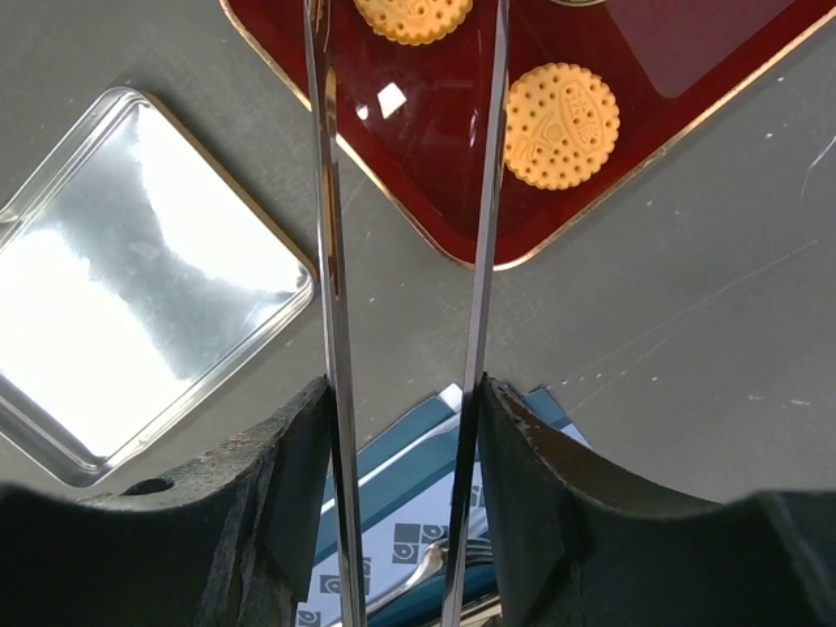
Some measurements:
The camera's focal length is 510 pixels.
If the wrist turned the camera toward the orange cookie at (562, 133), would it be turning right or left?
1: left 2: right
2

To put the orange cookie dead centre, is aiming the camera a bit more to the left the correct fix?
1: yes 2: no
2

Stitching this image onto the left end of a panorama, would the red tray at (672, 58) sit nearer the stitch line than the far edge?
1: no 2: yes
2

